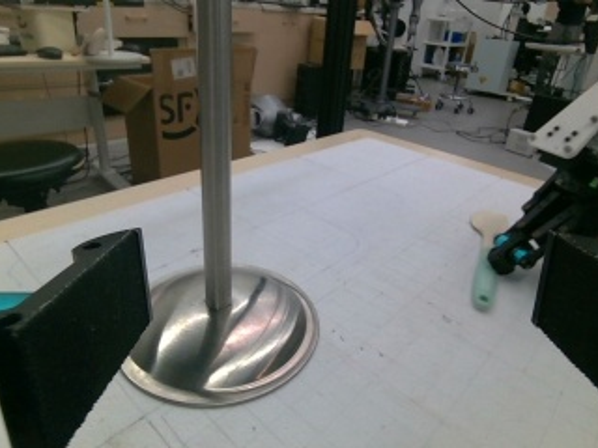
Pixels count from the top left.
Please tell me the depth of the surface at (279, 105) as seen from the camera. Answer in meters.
Around 2.796m.

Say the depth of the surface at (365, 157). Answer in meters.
Estimated at 0.691m.

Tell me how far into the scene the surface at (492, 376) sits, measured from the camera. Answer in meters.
That's 0.280m.

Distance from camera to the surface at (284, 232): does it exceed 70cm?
Nope.

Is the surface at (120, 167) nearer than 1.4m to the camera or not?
Nope.

